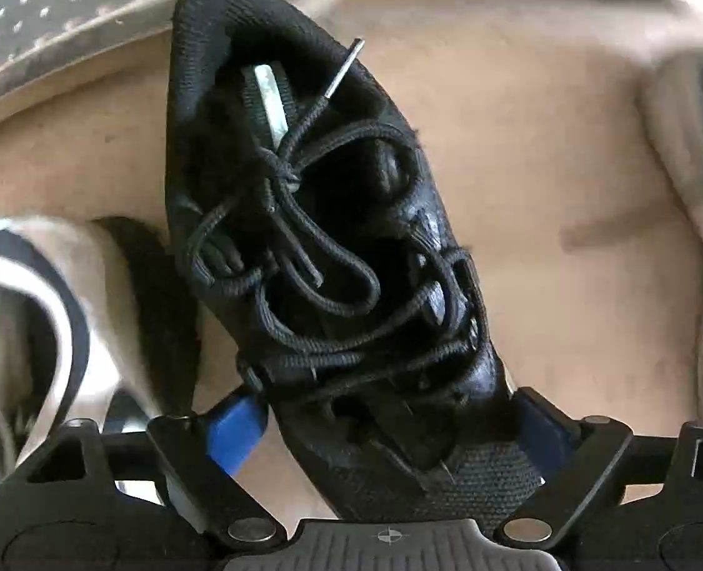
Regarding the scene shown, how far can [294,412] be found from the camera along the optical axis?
129 mm

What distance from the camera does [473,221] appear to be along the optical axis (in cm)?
19.6

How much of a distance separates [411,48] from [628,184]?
4.82 inches

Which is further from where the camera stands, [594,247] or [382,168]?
[594,247]

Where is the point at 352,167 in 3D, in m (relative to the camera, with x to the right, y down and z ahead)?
(0.000, -0.029, 0.113)

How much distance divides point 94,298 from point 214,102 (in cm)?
8.1

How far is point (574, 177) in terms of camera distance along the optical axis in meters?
0.19

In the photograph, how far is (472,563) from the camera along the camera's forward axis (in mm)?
54

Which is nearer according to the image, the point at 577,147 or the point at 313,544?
the point at 313,544

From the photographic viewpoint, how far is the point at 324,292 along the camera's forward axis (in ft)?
0.38

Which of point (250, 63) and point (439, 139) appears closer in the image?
point (250, 63)

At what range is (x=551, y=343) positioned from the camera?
0.19 m

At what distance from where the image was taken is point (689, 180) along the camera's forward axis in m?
0.16

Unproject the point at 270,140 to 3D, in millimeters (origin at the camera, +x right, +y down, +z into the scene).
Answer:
(-19, -33, 103)

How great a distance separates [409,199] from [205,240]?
0.05 meters

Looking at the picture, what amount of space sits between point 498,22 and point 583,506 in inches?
8.54

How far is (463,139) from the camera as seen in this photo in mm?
197

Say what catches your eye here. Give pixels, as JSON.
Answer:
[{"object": "black lace-up sneaker", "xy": [322, 207]}]
